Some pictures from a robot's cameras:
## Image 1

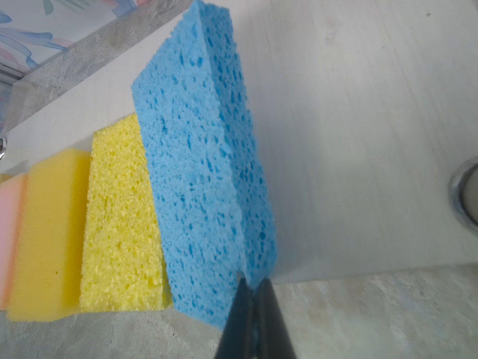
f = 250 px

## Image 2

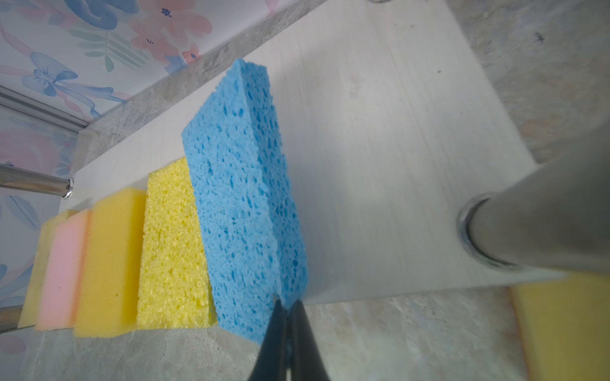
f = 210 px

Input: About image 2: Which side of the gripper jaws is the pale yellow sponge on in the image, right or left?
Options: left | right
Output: left
